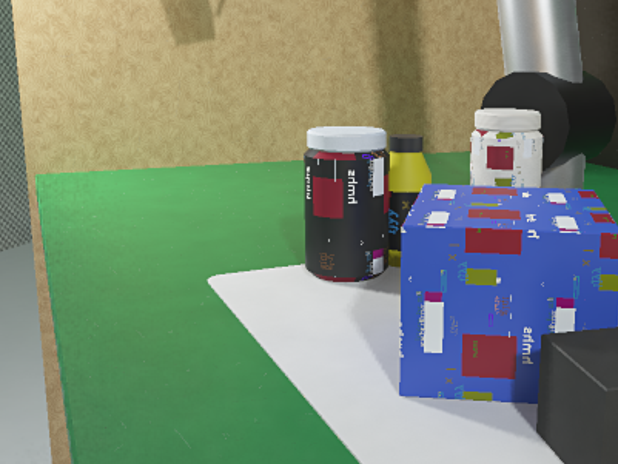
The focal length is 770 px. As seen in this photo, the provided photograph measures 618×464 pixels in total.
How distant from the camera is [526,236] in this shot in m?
0.39

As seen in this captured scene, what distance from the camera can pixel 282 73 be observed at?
4.139 ft

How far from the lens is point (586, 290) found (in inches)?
15.30

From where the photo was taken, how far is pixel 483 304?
1.325 ft

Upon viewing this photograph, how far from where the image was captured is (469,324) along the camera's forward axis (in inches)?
16.08

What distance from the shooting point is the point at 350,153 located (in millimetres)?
608

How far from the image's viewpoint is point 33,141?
116.9cm

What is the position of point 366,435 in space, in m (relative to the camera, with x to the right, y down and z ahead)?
(0.029, 0.102, 0.388)

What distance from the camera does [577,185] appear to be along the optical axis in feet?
2.31

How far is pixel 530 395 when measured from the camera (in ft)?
1.34
